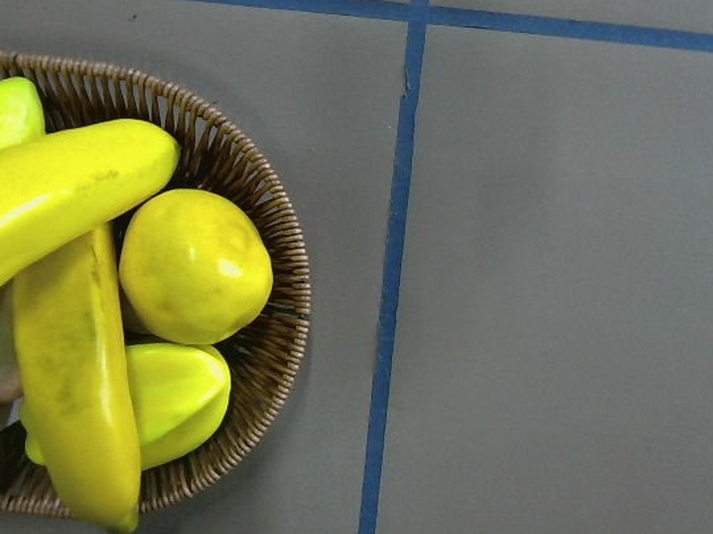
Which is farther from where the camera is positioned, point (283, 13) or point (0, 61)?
point (283, 13)

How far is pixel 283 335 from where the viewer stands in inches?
12.52

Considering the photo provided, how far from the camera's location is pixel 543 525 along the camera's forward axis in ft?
1.17

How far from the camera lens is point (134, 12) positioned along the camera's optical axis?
346mm

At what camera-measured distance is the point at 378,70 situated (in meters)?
0.35

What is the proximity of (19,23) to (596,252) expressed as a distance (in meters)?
0.35

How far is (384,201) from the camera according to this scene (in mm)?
350

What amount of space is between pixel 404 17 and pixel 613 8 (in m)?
0.12

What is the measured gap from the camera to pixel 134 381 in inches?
11.21

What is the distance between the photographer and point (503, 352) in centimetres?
35.3

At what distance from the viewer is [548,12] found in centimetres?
34.6

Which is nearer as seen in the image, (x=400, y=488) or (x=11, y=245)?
(x=11, y=245)

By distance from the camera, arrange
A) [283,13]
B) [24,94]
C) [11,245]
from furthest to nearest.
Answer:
1. [283,13]
2. [24,94]
3. [11,245]

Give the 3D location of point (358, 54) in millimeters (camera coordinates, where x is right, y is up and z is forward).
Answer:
(1, 119, 347)

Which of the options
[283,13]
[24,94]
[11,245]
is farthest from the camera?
[283,13]

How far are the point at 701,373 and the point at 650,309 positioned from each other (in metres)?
0.05

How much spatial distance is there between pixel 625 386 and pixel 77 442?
0.954ft

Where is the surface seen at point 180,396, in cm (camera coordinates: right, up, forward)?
(-8.3, -6.1, 28.7)

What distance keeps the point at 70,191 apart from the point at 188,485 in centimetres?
15.9

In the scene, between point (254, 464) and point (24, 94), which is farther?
point (254, 464)

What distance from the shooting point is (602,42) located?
347mm

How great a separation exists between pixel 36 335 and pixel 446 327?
0.690ft

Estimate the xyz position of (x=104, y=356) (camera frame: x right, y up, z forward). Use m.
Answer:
(-0.102, -0.036, 0.247)
